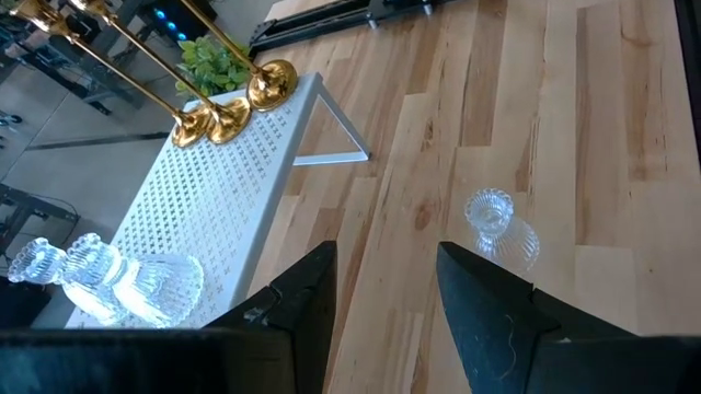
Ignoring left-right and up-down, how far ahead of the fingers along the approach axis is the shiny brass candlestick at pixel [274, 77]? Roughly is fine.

0.32 metres

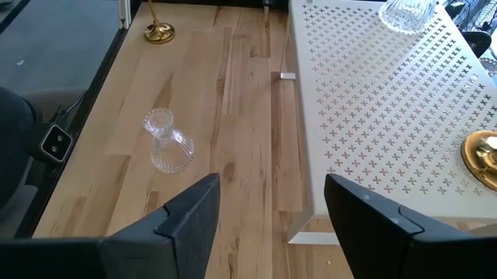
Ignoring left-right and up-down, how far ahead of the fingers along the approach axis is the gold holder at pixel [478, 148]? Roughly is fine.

0.12 metres

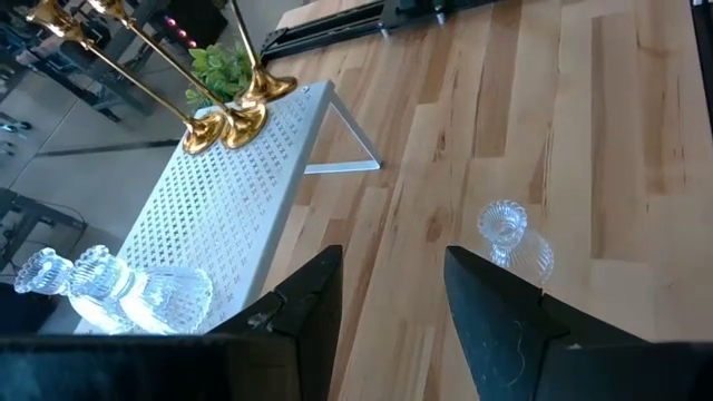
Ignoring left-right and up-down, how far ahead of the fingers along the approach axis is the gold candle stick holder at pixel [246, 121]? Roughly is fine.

0.32 metres

